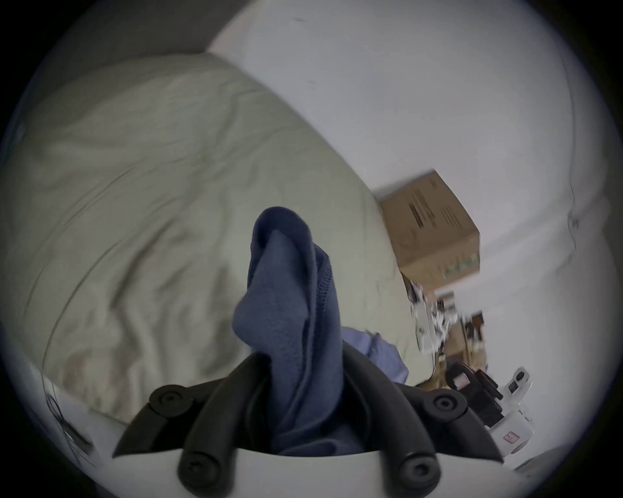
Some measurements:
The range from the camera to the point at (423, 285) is 108 cm.
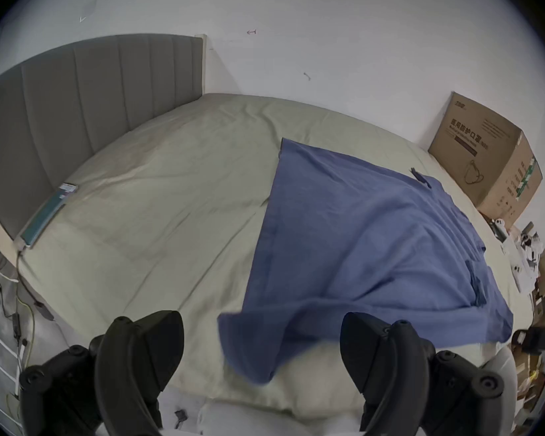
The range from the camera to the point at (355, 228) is 27 cm.
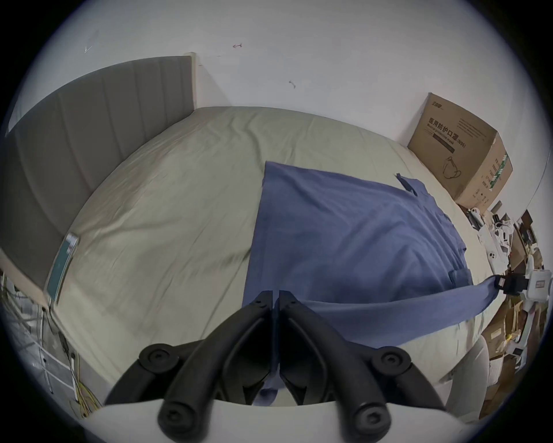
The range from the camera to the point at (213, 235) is 24 cm.
